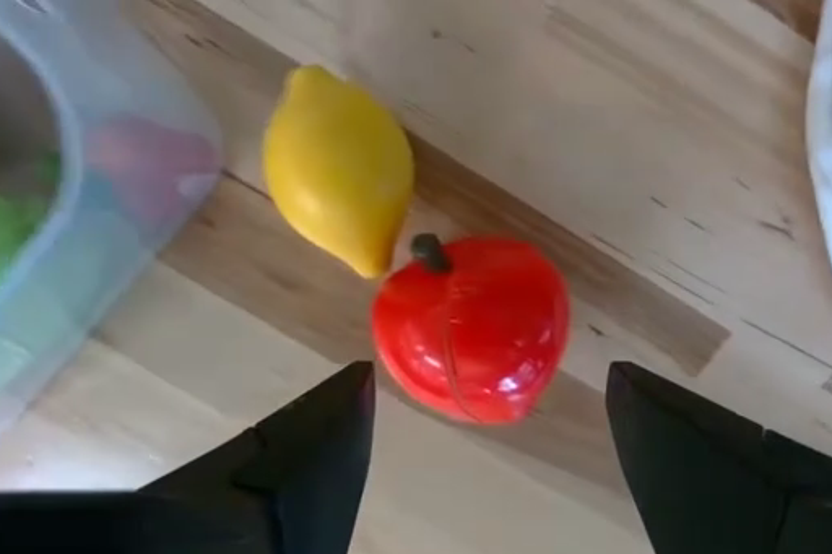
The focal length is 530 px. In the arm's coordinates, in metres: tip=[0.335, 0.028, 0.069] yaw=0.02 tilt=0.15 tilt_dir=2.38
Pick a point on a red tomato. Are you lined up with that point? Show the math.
Red tomato: at (470, 317)
Spot straight below the gripper: (505, 334)
Gap right in the image ≈ -0.010 m
Gap up in the image ≈ 0.004 m
Image right, in the arm's axes = (cos(yaw), sin(yaw)) = (cos(0.02), sin(0.02)) = (1.000, 0.020)
Image up, in the arm's axes = (-sin(yaw), cos(yaw)) = (-0.020, 1.000)
Move = gap right × image right + gap up × image up = -0.010 × (1.000, 0.020) + 0.004 × (-0.020, 1.000) = (-0.010, 0.004) m
Target = tip + move = (0.335, 0.028) + (-0.010, 0.004) = (0.325, 0.032) m
Distance to move = √((-0.010)² + 0.004²) = 0.011 m
Lined up (within 0.02 m)? 0.011 < 0.02, so yes
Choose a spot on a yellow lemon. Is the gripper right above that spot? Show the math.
Yellow lemon: at (337, 147)
Spot straight below the gripper: (505, 334)
Gap right in the image ≈ -0.047 m
Gap up in the image ≈ 0.050 m
Image right, in the arm's axes = (cos(yaw), sin(yaw)) = (cos(0.02), sin(0.02)) = (1.000, 0.020)
Image up, in the arm's axes = (-sin(yaw), cos(yaw)) = (-0.020, 1.000)
Move = gap right × image right + gap up × image up = -0.047 × (1.000, 0.020) + 0.050 × (-0.020, 1.000) = (-0.048, 0.049) m
Target = tip + move = (0.335, 0.028) + (-0.048, 0.049) = (0.287, 0.077) m
Distance to move = √((-0.048)² + 0.049²) = 0.069 m
Lined up (within 0.02 m)? 0.069 ≥ 0.02, so no
